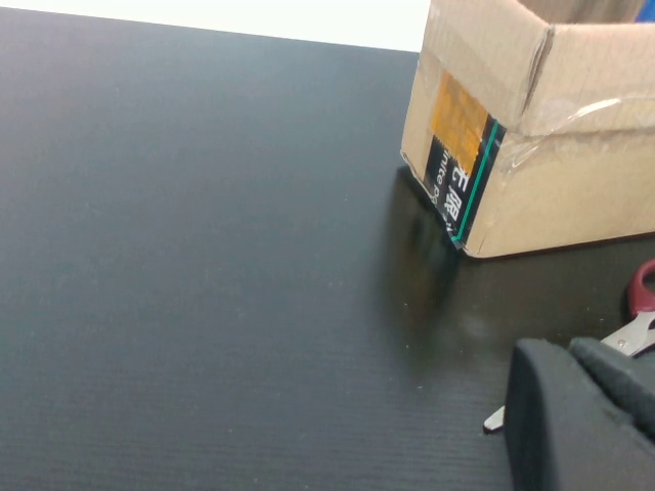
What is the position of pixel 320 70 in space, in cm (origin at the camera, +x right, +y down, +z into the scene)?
(-0.3, -15.7, 51.4)

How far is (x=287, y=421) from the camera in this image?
25.4 cm

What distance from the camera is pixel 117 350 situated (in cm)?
27.1

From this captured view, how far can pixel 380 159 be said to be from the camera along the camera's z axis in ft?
1.372

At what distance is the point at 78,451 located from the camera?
0.234 m

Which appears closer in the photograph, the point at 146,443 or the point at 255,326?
the point at 146,443

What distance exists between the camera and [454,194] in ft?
1.137

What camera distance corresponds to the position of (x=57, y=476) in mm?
226

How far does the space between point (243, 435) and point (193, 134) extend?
0.233 m

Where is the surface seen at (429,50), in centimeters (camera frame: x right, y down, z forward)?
(6.1, -12.2, 36.4)

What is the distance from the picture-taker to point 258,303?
30.2 cm

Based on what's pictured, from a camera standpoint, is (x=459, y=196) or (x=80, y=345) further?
(x=459, y=196)

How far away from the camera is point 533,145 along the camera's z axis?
0.965ft

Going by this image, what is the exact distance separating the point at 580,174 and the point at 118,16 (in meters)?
0.426

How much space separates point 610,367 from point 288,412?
0.176 m

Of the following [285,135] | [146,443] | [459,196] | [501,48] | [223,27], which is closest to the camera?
[146,443]

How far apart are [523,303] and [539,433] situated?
0.259 m

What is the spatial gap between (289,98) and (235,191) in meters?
0.131

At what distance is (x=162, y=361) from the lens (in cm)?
26.9

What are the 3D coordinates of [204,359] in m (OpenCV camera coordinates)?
(-0.052, 0.044, 0.273)

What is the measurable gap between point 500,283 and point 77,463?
222 mm

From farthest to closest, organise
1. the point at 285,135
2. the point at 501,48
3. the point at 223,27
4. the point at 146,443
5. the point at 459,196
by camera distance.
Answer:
the point at 223,27
the point at 285,135
the point at 459,196
the point at 501,48
the point at 146,443

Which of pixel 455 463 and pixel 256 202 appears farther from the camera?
pixel 256 202
